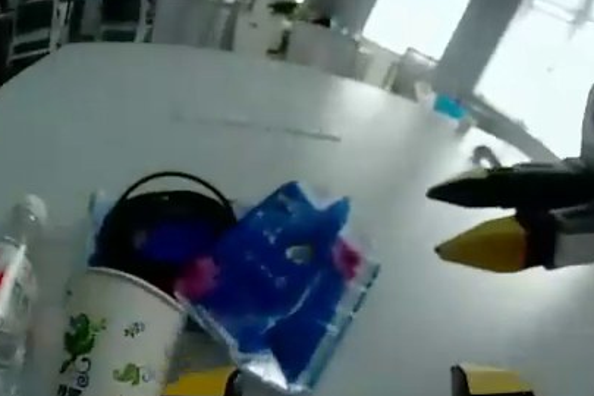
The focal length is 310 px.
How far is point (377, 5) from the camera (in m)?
3.385
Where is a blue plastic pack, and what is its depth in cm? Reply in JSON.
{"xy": [280, 289], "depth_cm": 19.1}
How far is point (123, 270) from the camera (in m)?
0.182
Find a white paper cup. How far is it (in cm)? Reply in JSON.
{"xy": [123, 326], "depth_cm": 11.6}
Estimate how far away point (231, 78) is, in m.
0.616
